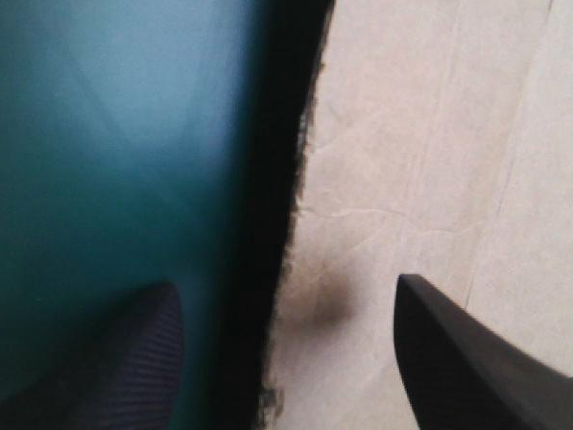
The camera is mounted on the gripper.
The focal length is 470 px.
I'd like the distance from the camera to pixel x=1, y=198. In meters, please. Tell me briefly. The depth of pixel x=1, y=198 is 0.095 meters.
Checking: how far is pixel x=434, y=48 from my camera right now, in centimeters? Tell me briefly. Relative to the camera, pixel x=434, y=48 sits at a depth of 13.7 centimeters.
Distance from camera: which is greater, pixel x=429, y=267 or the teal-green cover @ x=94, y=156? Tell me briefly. Of pixel x=429, y=267 and the teal-green cover @ x=94, y=156, the one sitting further away is pixel x=429, y=267.
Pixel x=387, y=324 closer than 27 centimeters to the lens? Yes.
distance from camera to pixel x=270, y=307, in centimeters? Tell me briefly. Looking through the camera, pixel x=270, y=307 is about 13.6 centimeters away.
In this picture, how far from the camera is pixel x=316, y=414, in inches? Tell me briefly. The depth of pixel x=316, y=414 is 6.3 inches.
